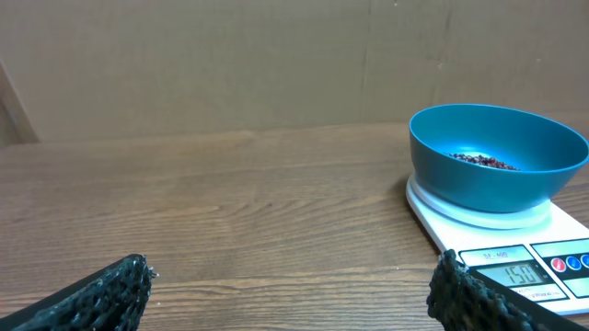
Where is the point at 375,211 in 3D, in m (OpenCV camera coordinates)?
(0.100, 0.057, 0.379)

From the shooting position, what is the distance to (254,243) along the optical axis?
341 mm

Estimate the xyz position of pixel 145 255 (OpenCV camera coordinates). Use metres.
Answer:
(-0.168, 0.099, 0.332)

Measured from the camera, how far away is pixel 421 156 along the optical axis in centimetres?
32.1

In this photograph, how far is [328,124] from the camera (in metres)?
0.62

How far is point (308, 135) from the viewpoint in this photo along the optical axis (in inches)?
22.74

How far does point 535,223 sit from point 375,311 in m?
0.19

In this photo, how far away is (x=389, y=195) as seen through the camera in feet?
1.33

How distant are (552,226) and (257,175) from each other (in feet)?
1.20

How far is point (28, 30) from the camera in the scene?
0.50 metres

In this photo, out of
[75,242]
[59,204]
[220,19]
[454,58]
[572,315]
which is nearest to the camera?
[572,315]

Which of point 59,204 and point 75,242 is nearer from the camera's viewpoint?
point 75,242

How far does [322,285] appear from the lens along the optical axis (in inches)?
11.35

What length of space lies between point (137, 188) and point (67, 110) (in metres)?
0.28

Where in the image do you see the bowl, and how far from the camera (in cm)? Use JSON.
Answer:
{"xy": [497, 156], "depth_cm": 38.6}

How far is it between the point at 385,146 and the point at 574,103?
461 millimetres

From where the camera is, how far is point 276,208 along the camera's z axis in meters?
0.39

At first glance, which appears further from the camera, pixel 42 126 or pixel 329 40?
pixel 42 126
